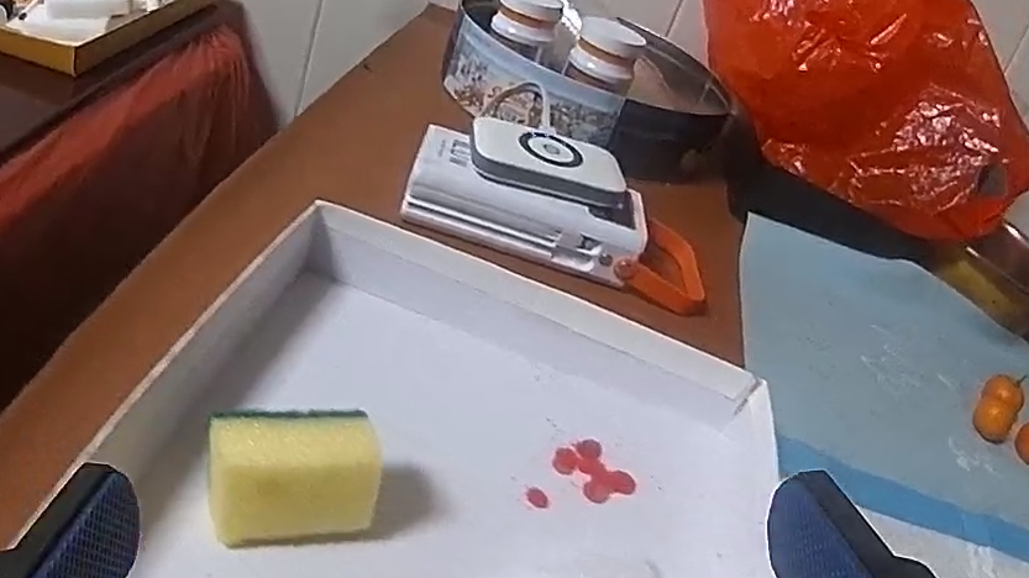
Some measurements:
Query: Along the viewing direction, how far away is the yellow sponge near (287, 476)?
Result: 24.7 centimeters
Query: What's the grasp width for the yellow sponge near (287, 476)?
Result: 6.0 centimeters
